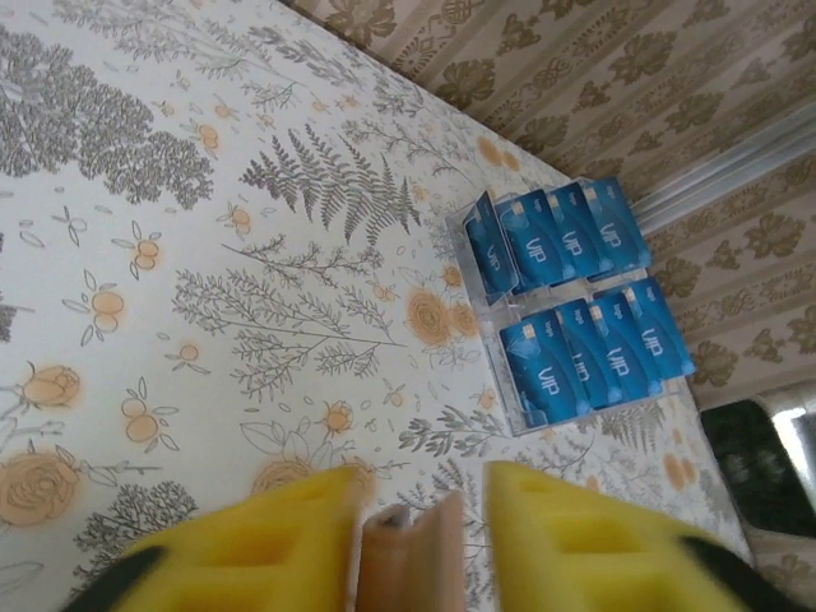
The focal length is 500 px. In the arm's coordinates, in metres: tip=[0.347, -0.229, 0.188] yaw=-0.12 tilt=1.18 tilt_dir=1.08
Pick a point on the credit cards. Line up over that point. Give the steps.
Credit cards: at (574, 306)
Going straight down, the gripper lands at: (145, 567)
Error right in the picture ≈ 0.256 m
Error up in the picture ≈ 0.200 m
Picture right, in the arm's axes = (cos(yaw), sin(yaw)) = (cos(-0.12), sin(-0.12)) = (0.993, -0.120)
Picture up, in the arm's axes = (-sin(yaw), cos(yaw)) = (0.120, 0.993)
Move = error right × picture right + error up × picture up = 0.256 × (0.993, -0.120) + 0.200 × (0.120, 0.993) = (0.278, 0.168) m
Target = tip + move = (0.347, -0.229) + (0.278, 0.168) = (0.625, -0.061) m
Distance to move = √(0.278² + 0.168²) = 0.325 m
Lined up before moving (within 0.02 m)? 0.325 ≥ 0.02, so no
